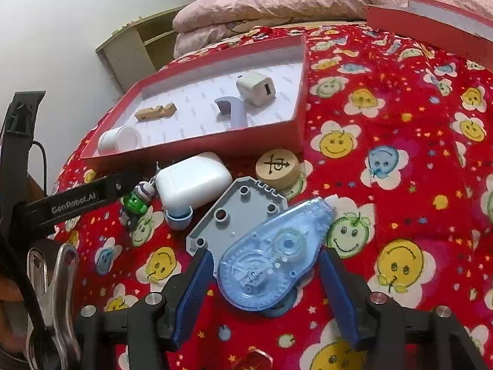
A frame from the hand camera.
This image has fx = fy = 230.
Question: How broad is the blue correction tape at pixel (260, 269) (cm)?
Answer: ~3.8 cm.

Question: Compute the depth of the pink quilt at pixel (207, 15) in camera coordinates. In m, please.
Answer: ~0.656 m.

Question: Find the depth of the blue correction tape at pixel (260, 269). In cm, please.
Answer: ~12.2 cm.

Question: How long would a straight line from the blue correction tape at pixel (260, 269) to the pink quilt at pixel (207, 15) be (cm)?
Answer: ~89.9 cm.

